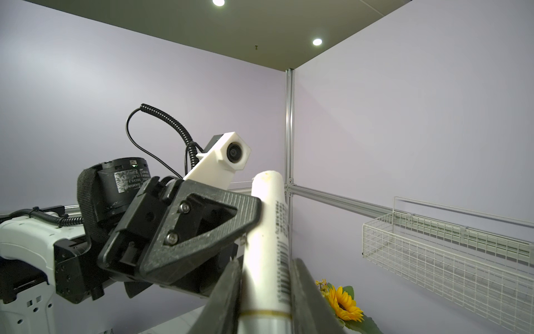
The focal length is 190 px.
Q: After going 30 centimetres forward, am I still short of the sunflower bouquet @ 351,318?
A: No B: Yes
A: A
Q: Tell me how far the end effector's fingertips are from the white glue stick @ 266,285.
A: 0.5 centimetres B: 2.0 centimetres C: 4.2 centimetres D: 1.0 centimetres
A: B
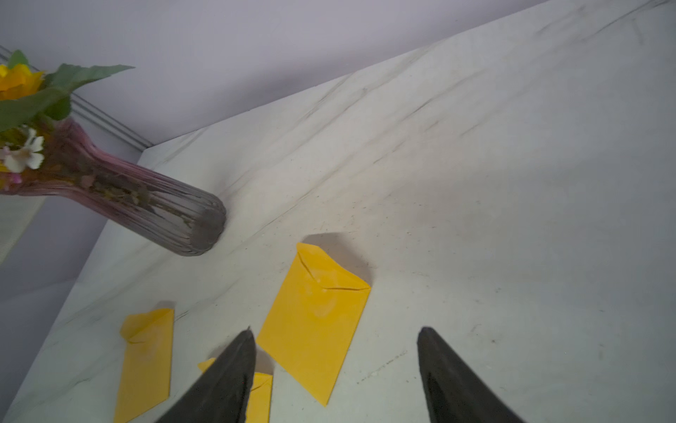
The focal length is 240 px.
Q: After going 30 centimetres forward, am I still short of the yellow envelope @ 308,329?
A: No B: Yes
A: A
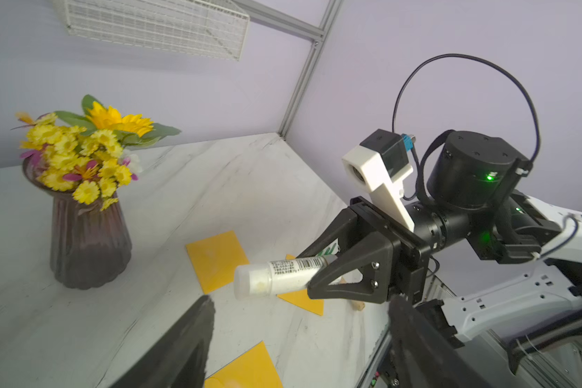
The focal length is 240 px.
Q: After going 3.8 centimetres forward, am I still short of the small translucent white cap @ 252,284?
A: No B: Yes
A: B
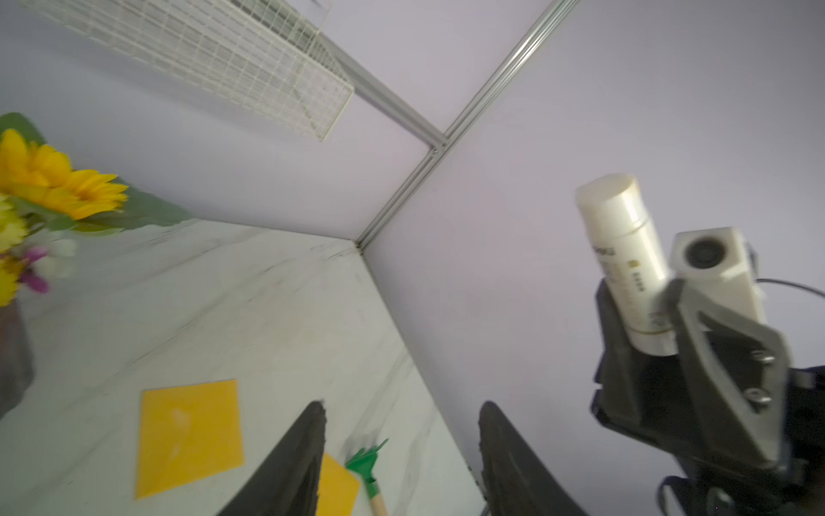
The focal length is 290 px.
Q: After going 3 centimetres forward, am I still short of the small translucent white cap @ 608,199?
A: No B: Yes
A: B
